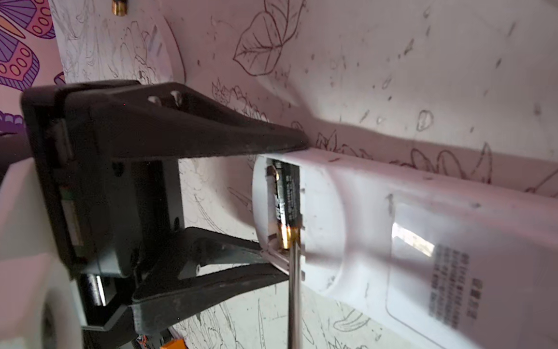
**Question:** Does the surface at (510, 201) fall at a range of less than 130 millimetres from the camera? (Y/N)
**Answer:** Y

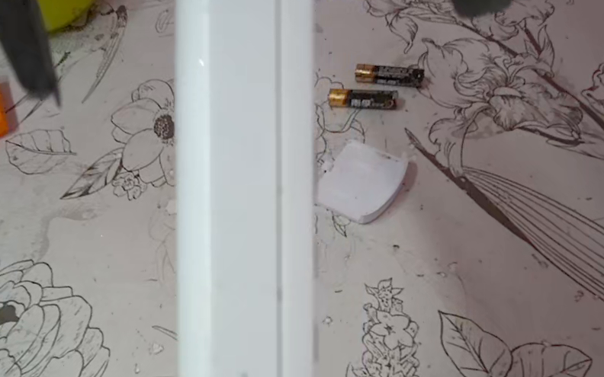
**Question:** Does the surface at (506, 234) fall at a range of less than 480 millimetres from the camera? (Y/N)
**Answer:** Y

